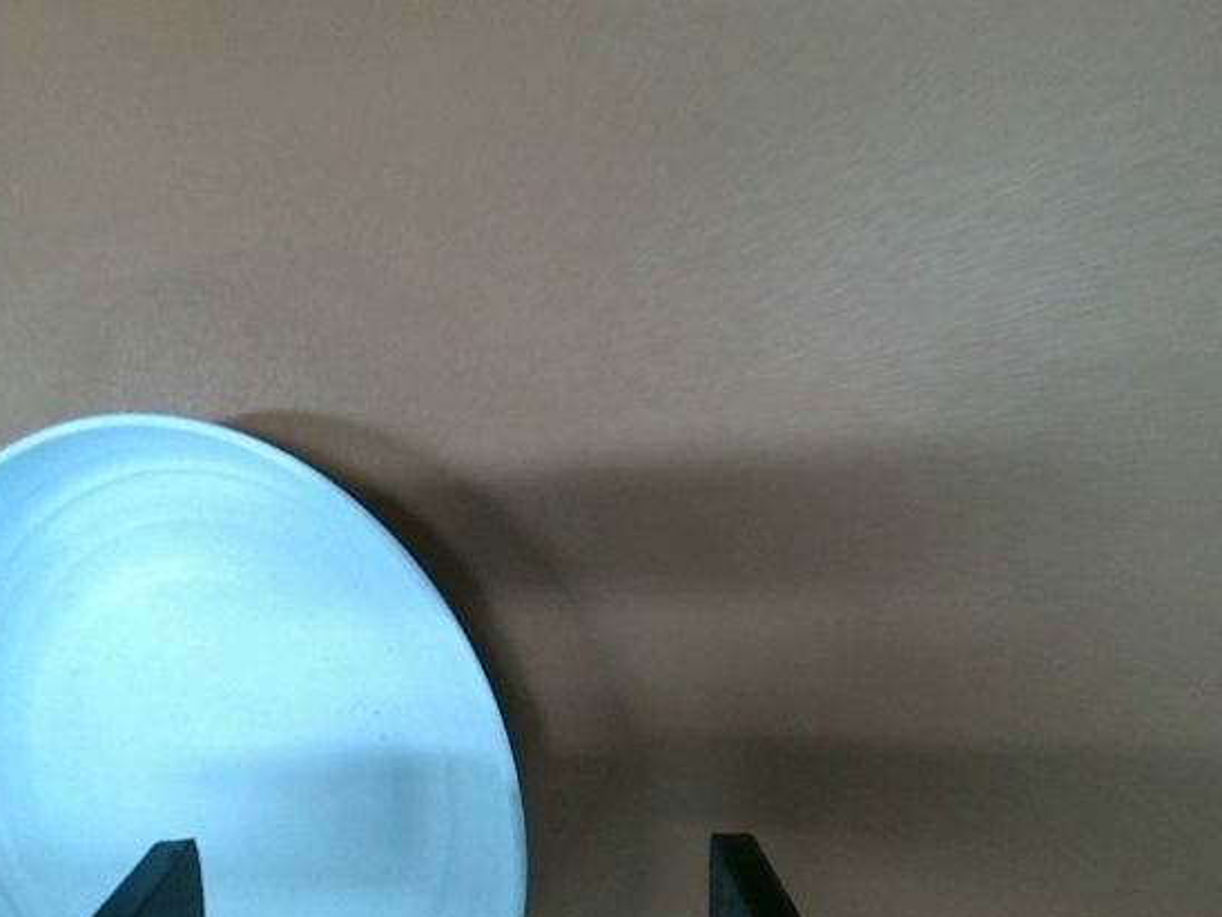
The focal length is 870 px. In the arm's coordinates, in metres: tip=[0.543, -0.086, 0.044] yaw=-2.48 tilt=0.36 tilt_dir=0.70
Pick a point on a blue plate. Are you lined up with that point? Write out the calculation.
Blue plate: at (148, 634)
Going straight down, the gripper lands at: (515, 785)
Gap right in the image ≈ -0.111 m
Gap up in the image ≈ 0.025 m
Image right, in the arm's axes = (cos(yaw), sin(yaw)) = (cos(-2.48), sin(-2.48)) = (-0.789, -0.614)
Image up, in the arm's axes = (-sin(yaw), cos(yaw)) = (0.614, -0.789)
Move = gap right × image right + gap up × image up = -0.111 × (-0.789, -0.614) + 0.025 × (0.614, -0.789) = (0.103, 0.048) m
New position = tip + move = (0.543, -0.086) + (0.103, 0.048) = (0.646, -0.038) m
Length of the move = √(0.103² + 0.048²) = 0.114 m
Lined up (within 0.02 m)? 0.114 ≥ 0.02, so no
